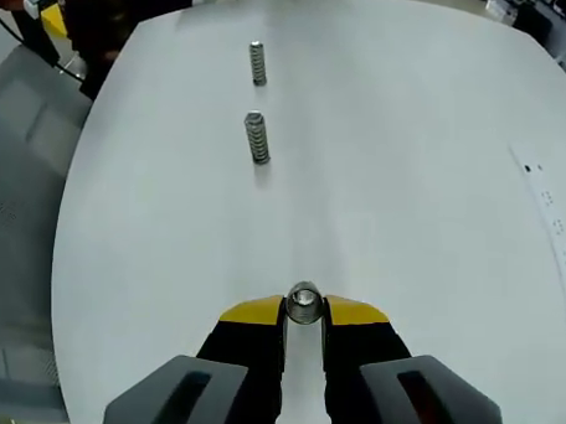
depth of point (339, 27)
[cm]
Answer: 34.4 cm.
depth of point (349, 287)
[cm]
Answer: 19.6 cm.
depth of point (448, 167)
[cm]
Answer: 23.4 cm.
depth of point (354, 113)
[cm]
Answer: 26.4 cm.
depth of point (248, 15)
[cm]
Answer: 37.0 cm.
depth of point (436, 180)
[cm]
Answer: 22.9 cm.
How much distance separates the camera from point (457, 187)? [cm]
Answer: Depth: 22.5 cm.
